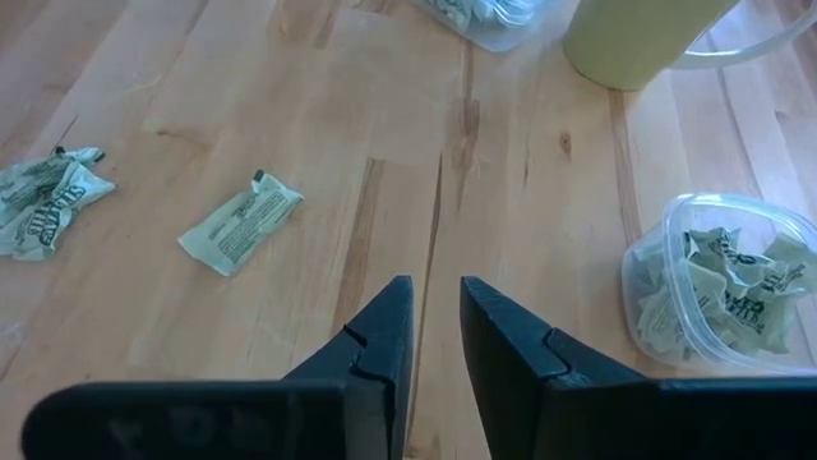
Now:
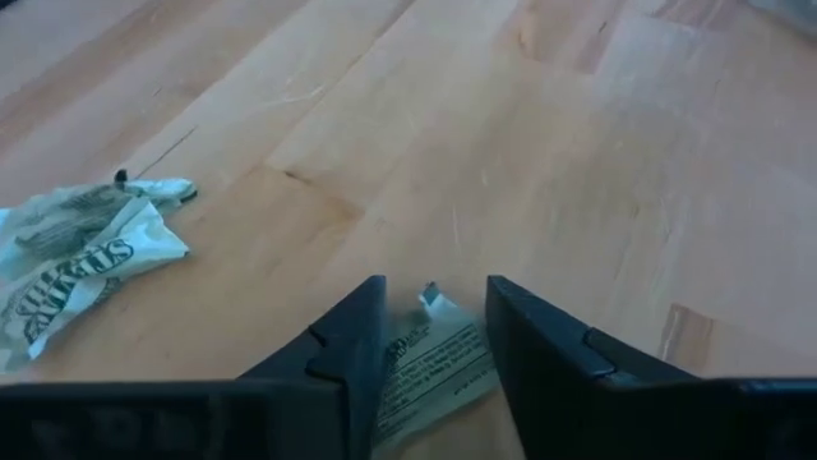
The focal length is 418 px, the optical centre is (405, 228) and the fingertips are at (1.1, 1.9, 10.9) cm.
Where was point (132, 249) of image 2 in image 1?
[84, 189]
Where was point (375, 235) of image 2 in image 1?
[223, 157]
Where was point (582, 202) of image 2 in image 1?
[326, 122]
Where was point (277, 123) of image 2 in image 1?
[138, 104]
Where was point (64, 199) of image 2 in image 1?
[25, 170]
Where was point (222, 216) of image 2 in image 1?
[127, 164]
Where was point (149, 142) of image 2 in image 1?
[47, 128]
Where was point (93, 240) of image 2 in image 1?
[54, 190]
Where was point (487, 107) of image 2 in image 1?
[269, 76]
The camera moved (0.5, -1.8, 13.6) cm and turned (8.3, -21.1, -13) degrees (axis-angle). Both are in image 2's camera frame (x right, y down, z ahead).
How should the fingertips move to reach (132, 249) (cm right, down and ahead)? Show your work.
In image 1: (84, 189)
Lens distortion: small
Without the rotation = (84, 189) rotated by (-8.3, 21.1, 13) degrees = (290, 208)
Parallax in x = 290 - 132 = 158 px
Pixels from centre = 290 - 405 = -115 px
Depth = (focal length * move right - pixels from centre * move ahead) / parallax = (418 * 0.5 - (-115) * 13.6) / 158 = (209 - (-1564)) / 158 = 1773 / 158 = 11.2 cm
Right of the camera = (x - centre x) * depth / focal length = (132 - 405) * 11.2 / 418 = -7.3 cm
Down from the camera = (y - centre y) * depth / focal length = (249 - 228) * 11.2 / 418 = 0.6 cm
From the fingertips = (right, down, depth) - fingertips = (-7.3, 0.6, 11.2) - (1.1, 1.9, 10.9) = (-8.4, -1.3, 0.3) cm
Is that point where the fingertips would close? no
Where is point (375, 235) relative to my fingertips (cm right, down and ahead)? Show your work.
In image 1: (223, 157)
Lens distortion: small
Without the rotation = (223, 157) rotated by (-8.3, 21.1, 13) degrees = (400, 203)
Parallax in y = 203 - 235 = -32 px
Pixels from centre = 203 - 228 = -25 px
Depth = (focal length * move down - pixels from centre * move ahead) / parallax = (418 * (-1.8) - (-25) * 13.6) / (-32) = (-752.4 - (-340)) / (-32) = -412.4 / (-32) = 12.9 cm
Right of the camera = (x - centre x) * depth / focal length = (375 - 405) * 12.9 / 418 = -0.9 cm
Down from the camera = (y - centre y) * depth / focal length = (235 - 228) * 12.9 / 418 = 0.2 cm
From the fingertips = (right, down, depth) - fingertips = (-0.9, 0.2, 12.9) - (1.1, 1.9, 10.9) = (-2.0, -1.7, 2.0) cm
Is that point where the fingertips would close? no
